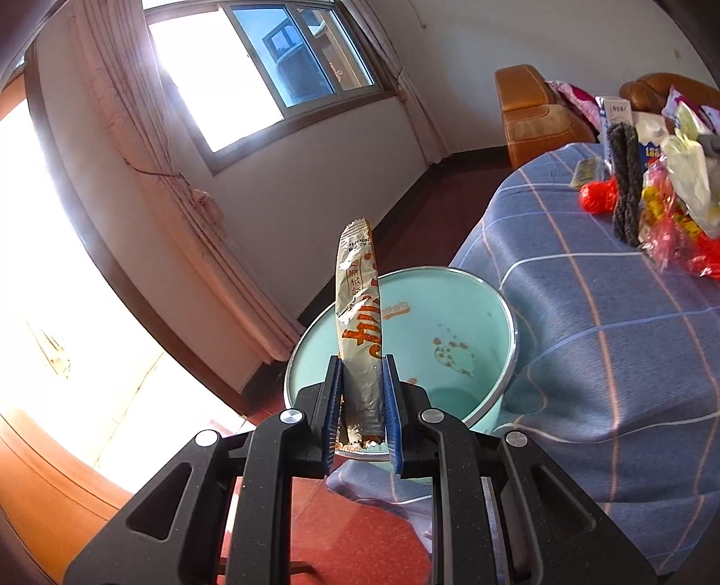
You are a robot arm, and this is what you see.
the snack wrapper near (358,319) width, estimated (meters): 0.021
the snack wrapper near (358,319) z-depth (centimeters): 14.1
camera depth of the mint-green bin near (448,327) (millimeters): 349
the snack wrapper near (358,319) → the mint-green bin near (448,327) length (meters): 0.240
